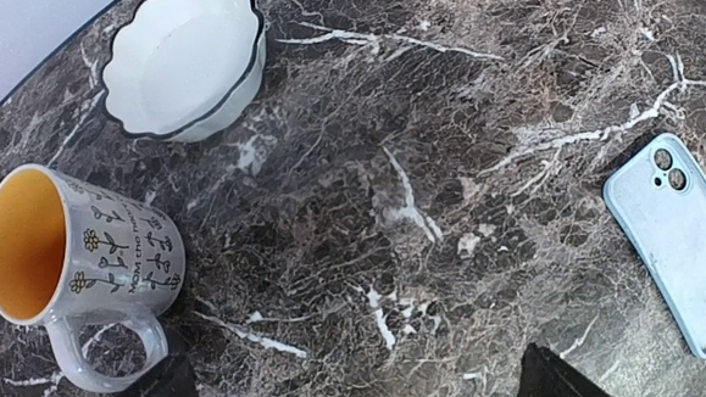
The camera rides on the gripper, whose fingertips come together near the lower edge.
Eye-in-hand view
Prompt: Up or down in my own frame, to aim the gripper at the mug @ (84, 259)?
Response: down

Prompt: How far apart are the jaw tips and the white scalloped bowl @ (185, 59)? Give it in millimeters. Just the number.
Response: 295

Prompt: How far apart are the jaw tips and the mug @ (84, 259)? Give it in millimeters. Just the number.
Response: 154

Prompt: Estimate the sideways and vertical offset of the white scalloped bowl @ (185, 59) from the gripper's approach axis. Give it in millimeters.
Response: left by 136 and up by 32

